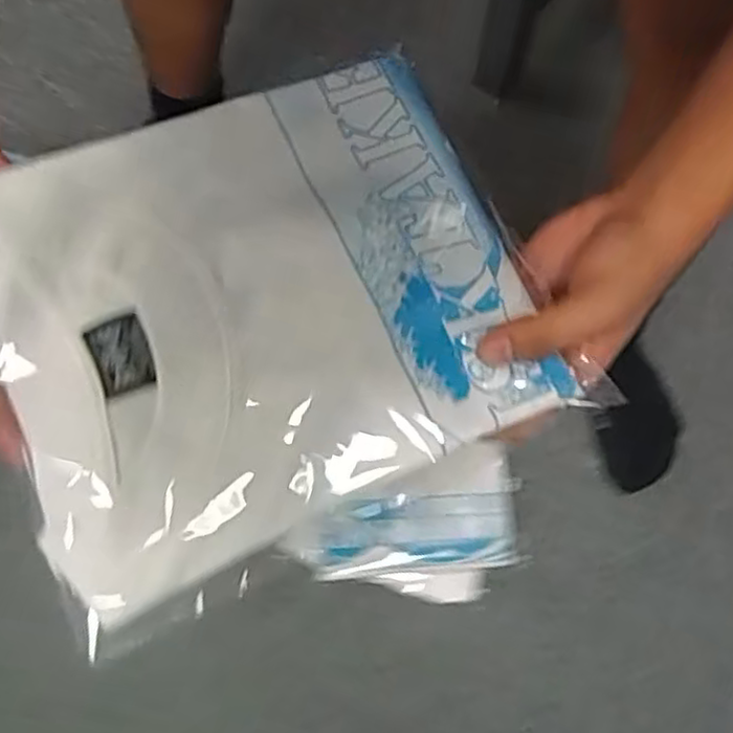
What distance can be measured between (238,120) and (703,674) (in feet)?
2.558

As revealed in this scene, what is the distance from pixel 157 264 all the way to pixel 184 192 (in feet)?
0.147

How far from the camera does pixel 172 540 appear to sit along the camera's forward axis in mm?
331

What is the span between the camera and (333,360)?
36.0cm

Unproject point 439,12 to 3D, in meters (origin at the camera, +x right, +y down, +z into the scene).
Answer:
(0.110, -0.533, 1.150)

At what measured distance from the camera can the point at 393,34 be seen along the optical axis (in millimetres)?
1167

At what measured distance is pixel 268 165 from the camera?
40.1cm

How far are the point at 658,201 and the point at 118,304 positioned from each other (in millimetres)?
266

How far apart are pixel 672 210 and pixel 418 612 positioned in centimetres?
63.0

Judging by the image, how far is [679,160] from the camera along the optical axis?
14.49 inches

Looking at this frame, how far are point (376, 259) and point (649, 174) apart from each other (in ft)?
0.481

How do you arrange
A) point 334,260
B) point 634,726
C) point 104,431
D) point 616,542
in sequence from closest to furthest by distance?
1. point 104,431
2. point 334,260
3. point 634,726
4. point 616,542

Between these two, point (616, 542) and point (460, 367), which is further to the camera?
point (616, 542)

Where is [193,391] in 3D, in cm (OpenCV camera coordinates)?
(-8.2, 1.2, 35.4)

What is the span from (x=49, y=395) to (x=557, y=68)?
101.5cm

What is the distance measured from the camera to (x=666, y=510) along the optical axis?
91.7 centimetres

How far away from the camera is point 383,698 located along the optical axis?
831mm

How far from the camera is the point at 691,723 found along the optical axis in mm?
800

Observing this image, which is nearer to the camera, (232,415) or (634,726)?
(232,415)

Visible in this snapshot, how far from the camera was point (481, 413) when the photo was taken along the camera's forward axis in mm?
354

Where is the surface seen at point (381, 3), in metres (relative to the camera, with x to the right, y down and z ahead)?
(0.024, -0.546, 1.153)

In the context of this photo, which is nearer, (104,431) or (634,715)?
(104,431)

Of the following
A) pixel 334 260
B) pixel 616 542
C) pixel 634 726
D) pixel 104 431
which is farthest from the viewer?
pixel 616 542
